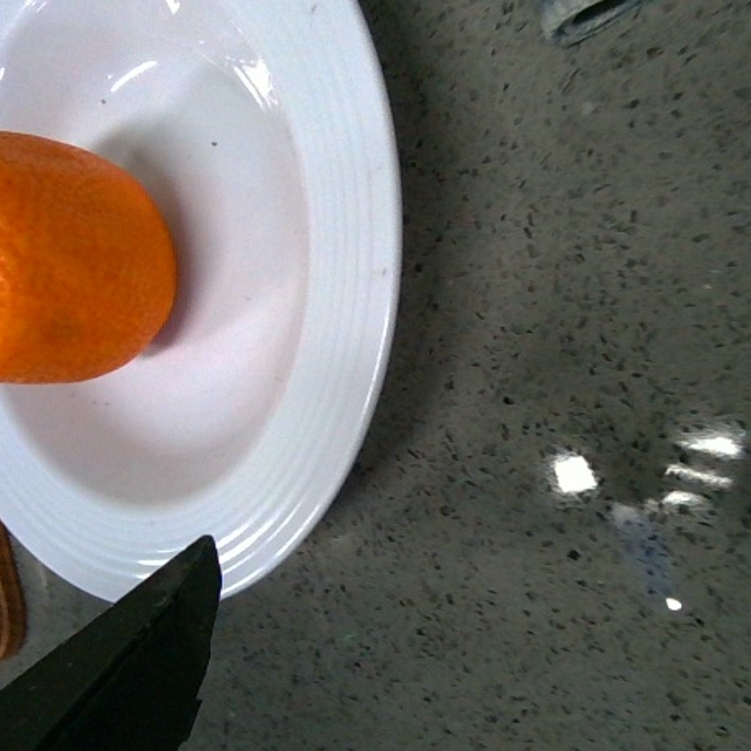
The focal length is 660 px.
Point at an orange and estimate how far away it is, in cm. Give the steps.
Position in the image: (33, 274)
Edges: (33, 136), (33, 382)
Span in pixels = 382 − 136 = 246 px
Actual span ≈ 6.7 cm
Depth = focal length × actual span ÷ span in pixels = 660 × 6.7 ÷ 246 = 18.0 cm
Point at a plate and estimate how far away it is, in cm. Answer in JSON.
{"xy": [244, 108], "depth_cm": 18.8}
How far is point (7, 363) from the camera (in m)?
0.175
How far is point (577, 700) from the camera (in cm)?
16.9
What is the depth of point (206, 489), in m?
0.186
